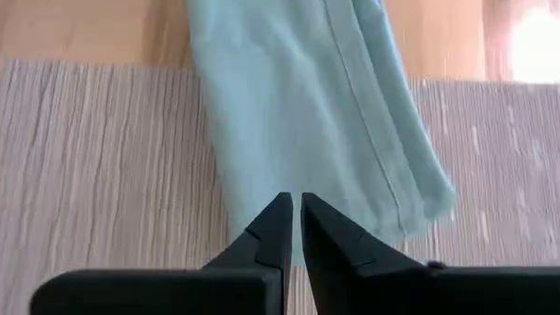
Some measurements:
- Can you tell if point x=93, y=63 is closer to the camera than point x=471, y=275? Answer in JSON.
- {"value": false}
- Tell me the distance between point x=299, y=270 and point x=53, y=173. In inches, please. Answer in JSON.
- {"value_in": 5.6}
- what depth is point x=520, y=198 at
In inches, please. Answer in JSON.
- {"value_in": 7.5}
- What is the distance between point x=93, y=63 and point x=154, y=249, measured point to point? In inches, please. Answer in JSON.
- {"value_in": 4.5}
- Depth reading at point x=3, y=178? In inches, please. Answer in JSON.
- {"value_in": 6.1}
